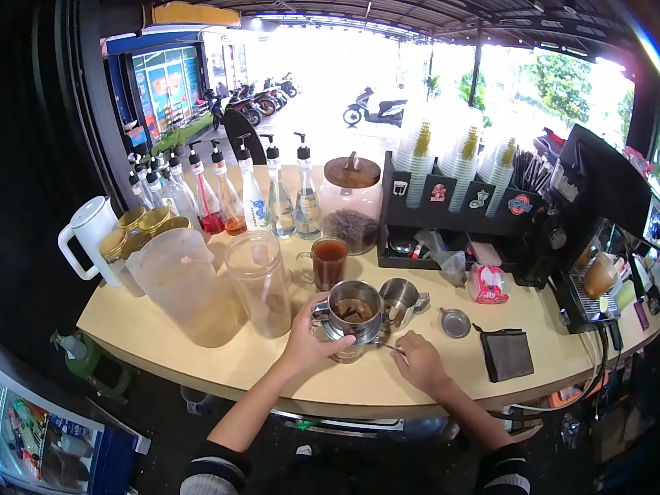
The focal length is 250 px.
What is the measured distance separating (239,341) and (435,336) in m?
0.41

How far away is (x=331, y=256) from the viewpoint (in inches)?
18.86

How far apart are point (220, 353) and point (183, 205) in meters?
0.38

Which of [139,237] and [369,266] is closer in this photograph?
[139,237]

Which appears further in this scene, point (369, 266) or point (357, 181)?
point (369, 266)

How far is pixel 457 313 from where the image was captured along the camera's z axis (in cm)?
50.7

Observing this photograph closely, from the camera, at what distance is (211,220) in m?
0.69

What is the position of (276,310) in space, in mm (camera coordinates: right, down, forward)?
(-101, 118, 458)

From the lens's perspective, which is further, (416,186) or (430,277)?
(430,277)

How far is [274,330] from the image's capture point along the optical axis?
467 mm

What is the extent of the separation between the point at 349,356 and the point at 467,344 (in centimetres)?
27.0

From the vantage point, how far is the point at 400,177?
1.594 ft

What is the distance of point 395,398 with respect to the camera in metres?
0.39

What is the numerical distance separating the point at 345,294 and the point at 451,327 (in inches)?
10.77

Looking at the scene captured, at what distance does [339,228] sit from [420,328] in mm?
307

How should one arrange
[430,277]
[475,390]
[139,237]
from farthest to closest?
[430,277] > [139,237] > [475,390]

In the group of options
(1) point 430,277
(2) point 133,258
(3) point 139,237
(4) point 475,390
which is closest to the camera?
(2) point 133,258

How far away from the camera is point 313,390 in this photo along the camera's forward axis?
0.40 metres

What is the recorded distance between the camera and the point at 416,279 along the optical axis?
0.59 meters

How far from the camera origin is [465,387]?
15.51 inches

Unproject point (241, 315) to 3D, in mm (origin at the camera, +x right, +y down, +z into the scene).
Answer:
(-188, 144, 503)

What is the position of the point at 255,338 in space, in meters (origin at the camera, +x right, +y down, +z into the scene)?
(-0.150, 0.186, 0.477)

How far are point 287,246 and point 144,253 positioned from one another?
0.38 metres
